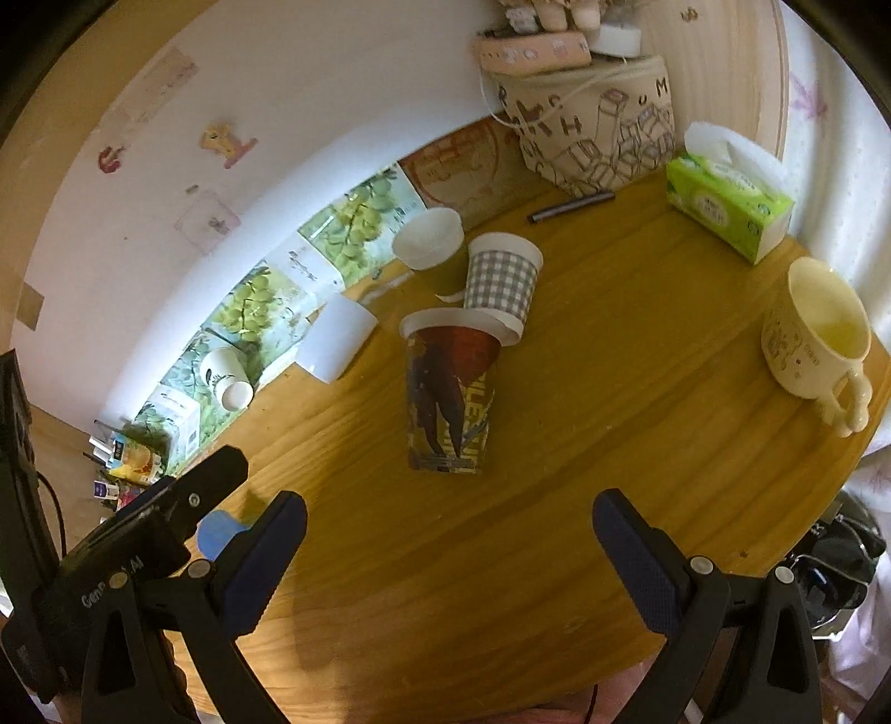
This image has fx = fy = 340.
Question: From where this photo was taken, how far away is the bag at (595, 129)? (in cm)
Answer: 26.2 centimeters.

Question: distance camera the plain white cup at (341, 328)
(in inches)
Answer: 13.7 inches.

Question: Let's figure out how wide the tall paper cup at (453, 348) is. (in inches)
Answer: 2.5 inches.

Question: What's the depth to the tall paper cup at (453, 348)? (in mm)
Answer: 243 millimeters.

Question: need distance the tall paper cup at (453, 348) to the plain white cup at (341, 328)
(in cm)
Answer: 16.2 centimeters.

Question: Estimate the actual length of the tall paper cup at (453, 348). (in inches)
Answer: 4.6 inches.

